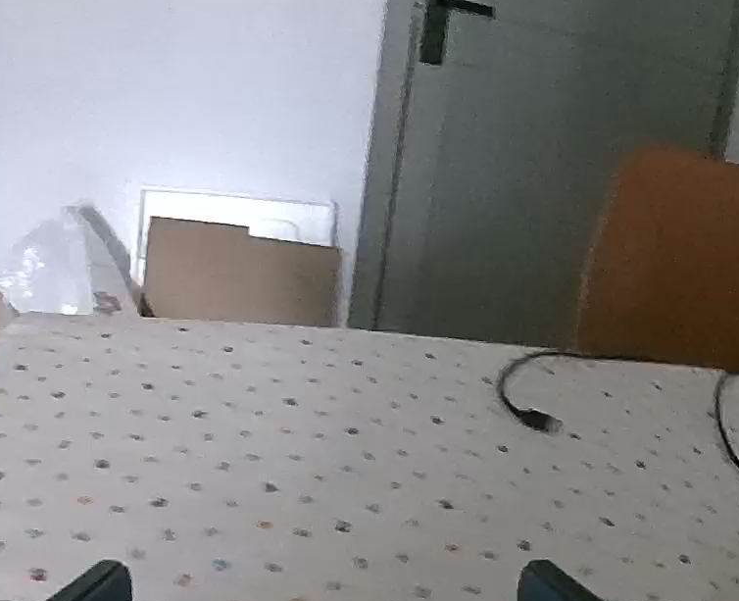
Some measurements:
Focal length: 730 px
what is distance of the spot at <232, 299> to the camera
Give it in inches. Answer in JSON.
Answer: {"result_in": 65.4}
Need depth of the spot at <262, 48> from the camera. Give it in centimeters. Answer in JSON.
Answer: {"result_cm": 157.3}
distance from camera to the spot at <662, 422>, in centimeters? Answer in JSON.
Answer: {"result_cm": 46.6}
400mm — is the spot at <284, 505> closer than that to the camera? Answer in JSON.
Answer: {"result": true}
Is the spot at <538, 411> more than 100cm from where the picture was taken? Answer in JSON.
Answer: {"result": false}
